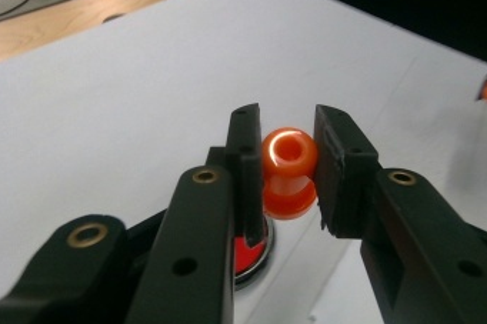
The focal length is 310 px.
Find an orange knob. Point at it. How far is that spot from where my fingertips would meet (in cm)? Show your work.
Where the fingertips would meet: at (279, 148), depth ≈ 10.8 cm
Orange knob: at (289, 152), depth ≈ 10.3 cm
Ahead = object depth − fingertip depth = 10.3 − 10.8 = -0.5 cm
Right of the fingertips ≈ 0.3 cm
Down from the fingertips ≈ 0.1 cm
Distance = √(ahead² + right² + down²) = √((-0.5)² + 0.3² + 0.1²) = 0.6 cm
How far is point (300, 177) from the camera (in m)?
0.101
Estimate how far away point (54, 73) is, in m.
0.266
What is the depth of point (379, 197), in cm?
7.3
